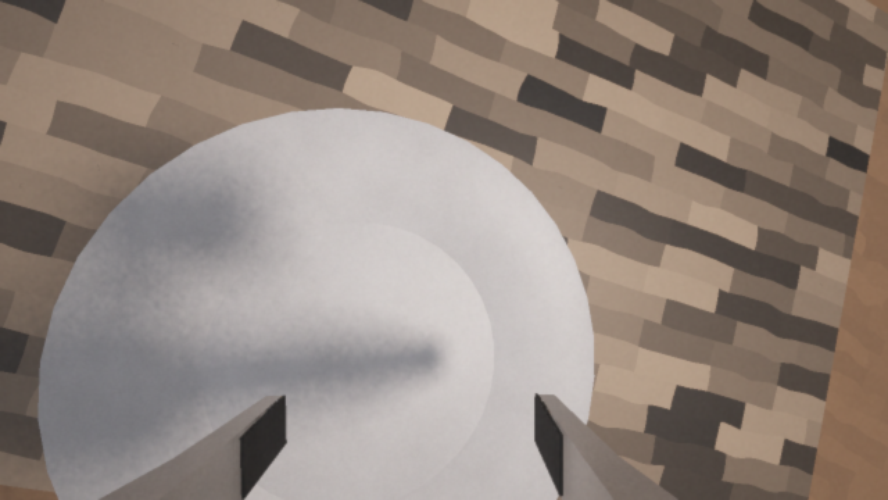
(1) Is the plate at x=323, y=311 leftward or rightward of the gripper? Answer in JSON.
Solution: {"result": "left"}
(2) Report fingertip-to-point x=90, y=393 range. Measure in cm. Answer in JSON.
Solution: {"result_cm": 12.1}
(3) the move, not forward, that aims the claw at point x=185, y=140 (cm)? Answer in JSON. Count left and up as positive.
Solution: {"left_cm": 9.9, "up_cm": 9.7}
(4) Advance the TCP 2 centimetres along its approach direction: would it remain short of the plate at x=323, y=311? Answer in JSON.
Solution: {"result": true}
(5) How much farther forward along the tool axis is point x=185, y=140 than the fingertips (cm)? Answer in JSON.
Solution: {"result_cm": 4.6}
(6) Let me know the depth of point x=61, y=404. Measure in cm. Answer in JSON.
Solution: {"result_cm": 12.9}
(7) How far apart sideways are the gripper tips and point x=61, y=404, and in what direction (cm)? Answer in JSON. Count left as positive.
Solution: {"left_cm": 12.7}
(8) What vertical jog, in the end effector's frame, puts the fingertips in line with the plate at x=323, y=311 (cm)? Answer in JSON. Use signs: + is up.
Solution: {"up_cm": 2.3}
